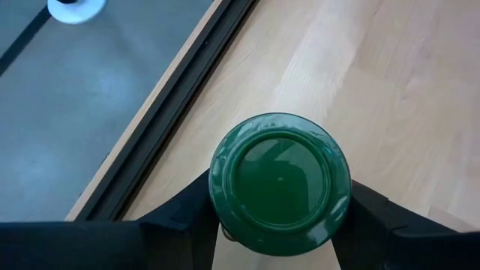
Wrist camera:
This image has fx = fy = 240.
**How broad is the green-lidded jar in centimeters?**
~4.2 cm

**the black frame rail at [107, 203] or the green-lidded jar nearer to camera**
the green-lidded jar

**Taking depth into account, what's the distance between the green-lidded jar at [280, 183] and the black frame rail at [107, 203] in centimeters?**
~14.0 cm

